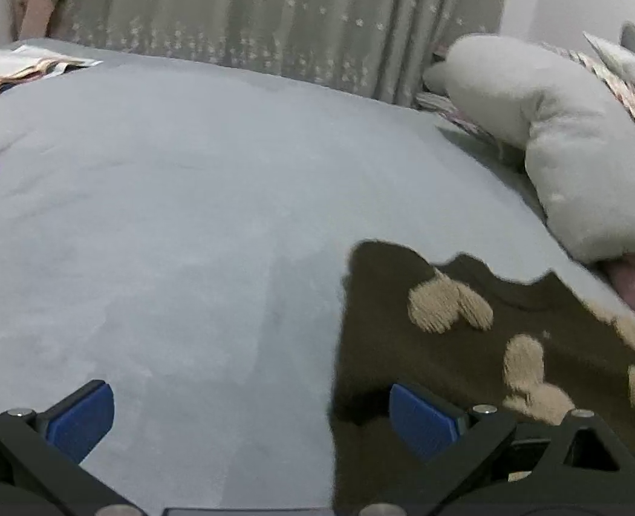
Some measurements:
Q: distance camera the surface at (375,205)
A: 21.3 in, roughly.
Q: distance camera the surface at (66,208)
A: 14.2 in, roughly.
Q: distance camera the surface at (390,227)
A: 19.4 in, roughly.
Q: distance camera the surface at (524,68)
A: 30.5 in, roughly.
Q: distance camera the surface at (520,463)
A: 3.5 in, roughly.
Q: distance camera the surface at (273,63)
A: 83.4 in, roughly.
